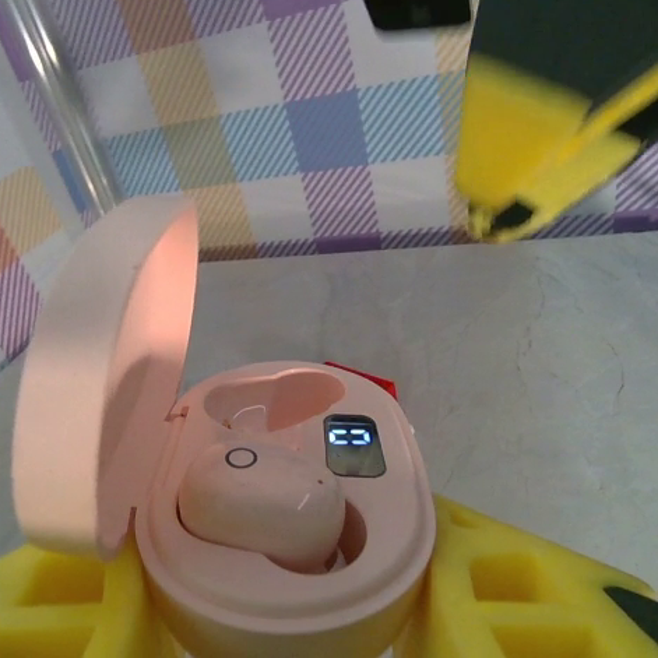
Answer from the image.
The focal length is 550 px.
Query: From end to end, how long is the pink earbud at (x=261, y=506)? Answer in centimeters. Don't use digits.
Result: two centimetres
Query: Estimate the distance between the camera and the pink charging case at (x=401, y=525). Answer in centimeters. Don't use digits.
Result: seven centimetres
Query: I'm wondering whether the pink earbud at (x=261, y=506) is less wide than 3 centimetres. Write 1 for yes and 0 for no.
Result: 1
